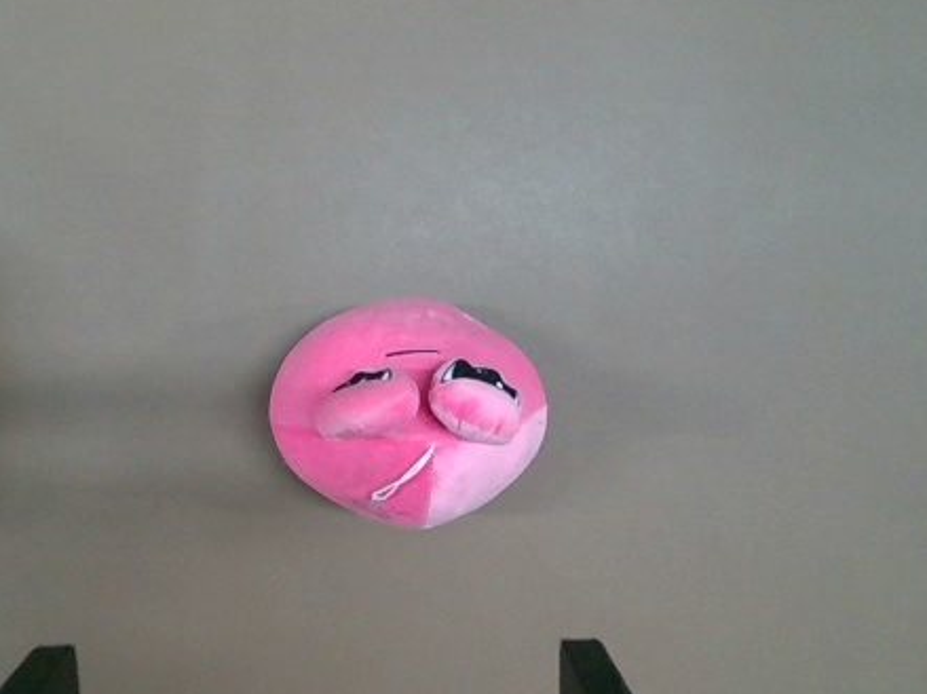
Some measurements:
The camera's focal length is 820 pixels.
- Am I to the right of the toy @ <408, 410>, meaning I should slide left?
- No
- how far is the toy @ <408, 410> in front of gripper along the direction its pointing
Reply in plain English.
- Around 0.291 m forward.
